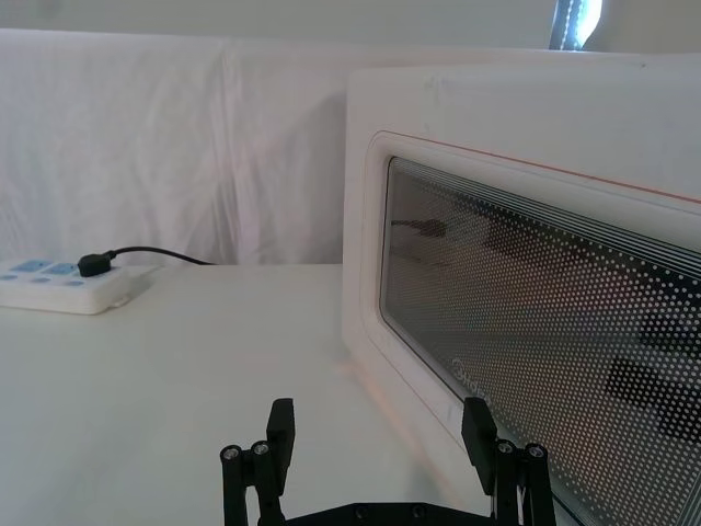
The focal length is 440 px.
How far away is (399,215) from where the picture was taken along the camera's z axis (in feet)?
0.97

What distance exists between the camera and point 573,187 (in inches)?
6.39

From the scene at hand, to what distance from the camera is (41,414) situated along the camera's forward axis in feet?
1.10

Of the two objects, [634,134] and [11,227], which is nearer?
[634,134]

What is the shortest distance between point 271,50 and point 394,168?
1.335 ft

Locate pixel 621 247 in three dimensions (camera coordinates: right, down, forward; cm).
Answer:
(9.4, -0.6, 15.1)

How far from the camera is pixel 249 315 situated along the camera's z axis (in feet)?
1.61

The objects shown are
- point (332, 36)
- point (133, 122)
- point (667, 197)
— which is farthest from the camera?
point (332, 36)

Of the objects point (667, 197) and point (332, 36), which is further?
point (332, 36)

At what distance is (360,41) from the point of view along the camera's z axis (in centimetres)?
75.4

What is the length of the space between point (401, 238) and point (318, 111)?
1.289 feet

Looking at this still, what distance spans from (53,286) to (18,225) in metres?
0.26

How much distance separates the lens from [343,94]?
0.62m

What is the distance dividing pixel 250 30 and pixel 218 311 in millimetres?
498

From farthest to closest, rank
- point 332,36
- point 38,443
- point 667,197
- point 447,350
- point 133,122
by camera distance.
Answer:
point 332,36 → point 133,122 → point 38,443 → point 447,350 → point 667,197

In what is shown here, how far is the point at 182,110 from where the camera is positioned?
61.0 centimetres

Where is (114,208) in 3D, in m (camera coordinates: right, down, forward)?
(-0.364, -0.083, 0.655)

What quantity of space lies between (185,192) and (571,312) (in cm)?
60.0

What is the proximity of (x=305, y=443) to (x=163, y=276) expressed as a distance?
36.9cm

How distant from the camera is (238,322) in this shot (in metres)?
0.47

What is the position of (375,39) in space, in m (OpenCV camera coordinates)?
(0.036, -0.391, 0.757)

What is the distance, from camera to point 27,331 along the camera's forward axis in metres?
0.45

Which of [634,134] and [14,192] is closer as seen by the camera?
[634,134]
